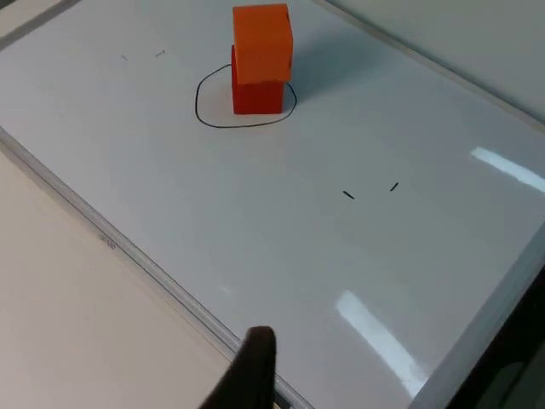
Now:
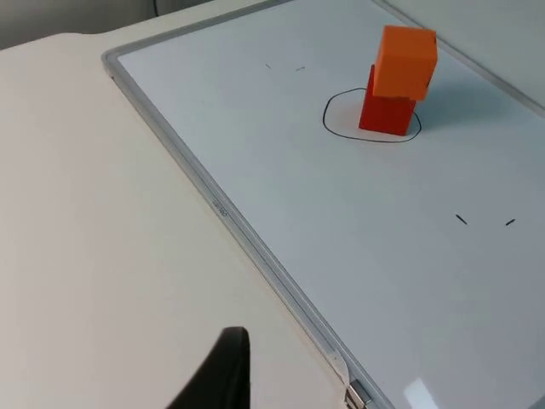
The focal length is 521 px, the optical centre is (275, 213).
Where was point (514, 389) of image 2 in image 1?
[419, 360]
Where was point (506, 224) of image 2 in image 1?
[390, 190]
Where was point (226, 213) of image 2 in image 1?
[114, 244]
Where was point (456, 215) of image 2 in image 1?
[343, 191]
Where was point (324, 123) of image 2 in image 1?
[197, 115]
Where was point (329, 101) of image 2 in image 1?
[198, 88]
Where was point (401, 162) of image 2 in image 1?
[283, 144]
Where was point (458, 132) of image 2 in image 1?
[333, 96]
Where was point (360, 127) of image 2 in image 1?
[236, 113]
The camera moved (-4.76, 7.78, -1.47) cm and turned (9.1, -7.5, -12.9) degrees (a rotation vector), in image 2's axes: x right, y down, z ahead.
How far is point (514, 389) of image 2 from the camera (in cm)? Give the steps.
Same point in image 1: (419, 360)
Lens distortion: small
Corrected for the turn = (419, 360) rotated by (-9.1, 7.5, 12.9) degrees = (456, 503)
Disparity in y = 503 - 389 = 114 px
Pixels from centre = 503 - 213 = 290 px
Depth = (focal length * move down - pixels from centre * move ahead) / disparity = (521 * 7.78 - 290 * (-1.47)) / 114 = (4053.38 - (-426.3)) / 114 = 4479.68 / 114 = 39.3 cm
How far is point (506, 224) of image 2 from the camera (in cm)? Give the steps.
Same point in image 1: (390, 190)
Lens distortion: small
Corrected for the turn = (390, 190) rotated by (-9.1, 7.5, 12.9) degrees = (458, 309)
Disparity in y = 309 - 224 = 85 px
Pixels from centre = 309 - 213 = 96 px
Depth = (focal length * move down - pixels from centre * move ahead) / disparity = (521 * 7.78 - 96 * (-1.47)) / 85 = (4053.38 - (-141.12)) / 85 = 4194.5 / 85 = 49.3 cm
